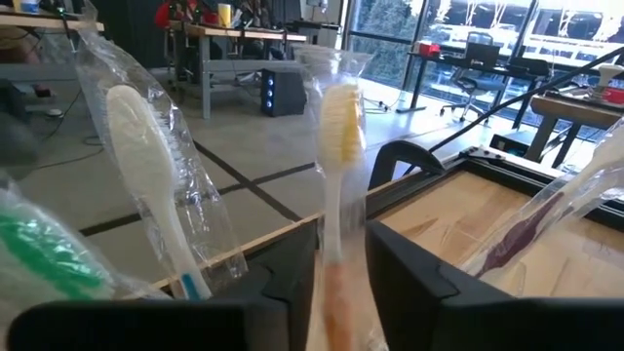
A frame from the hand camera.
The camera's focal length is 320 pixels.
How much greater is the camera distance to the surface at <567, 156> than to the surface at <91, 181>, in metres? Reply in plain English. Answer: Measured from the camera, the surface at <567, 156> sits behind the surface at <91, 181> by 0.35 m.
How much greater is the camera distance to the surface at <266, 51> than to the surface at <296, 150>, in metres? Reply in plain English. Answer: Measured from the camera, the surface at <266, 51> sits behind the surface at <296, 150> by 1.04 m.
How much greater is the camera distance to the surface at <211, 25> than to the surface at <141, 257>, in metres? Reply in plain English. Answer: Measured from the camera, the surface at <211, 25> sits behind the surface at <141, 257> by 1.55 m.
